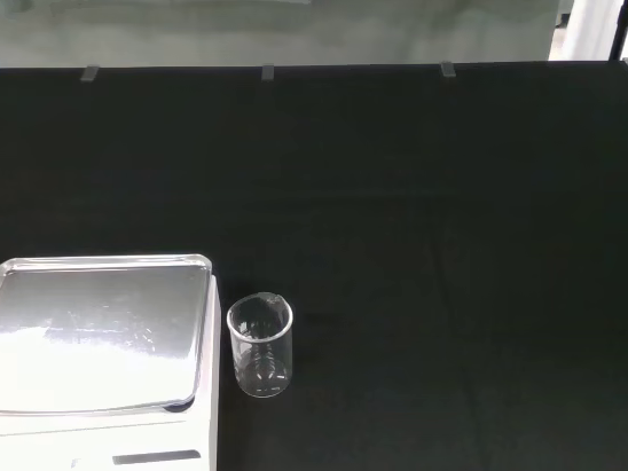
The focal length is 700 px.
Q: How far back from the lens is the spot at pixel (408, 438)? Answer in centimeters.
A: 57.2cm
Q: The spot at pixel (93, 33) closer than the spot at pixel (59, 432)? Yes or no?
A: no
Q: Which sits further from the lens, the spot at pixel (203, 397) or the spot at pixel (519, 80)?
A: the spot at pixel (519, 80)
Q: Is the distance from the camera to the spot at pixel (457, 375) greater than the distance to the spot at pixel (133, 23)? Yes or no?
A: no
Q: Using depth, how far is the spot at pixel (203, 397) from the spot at pixel (408, 438)? Answer in centimeters.
A: 17.1cm
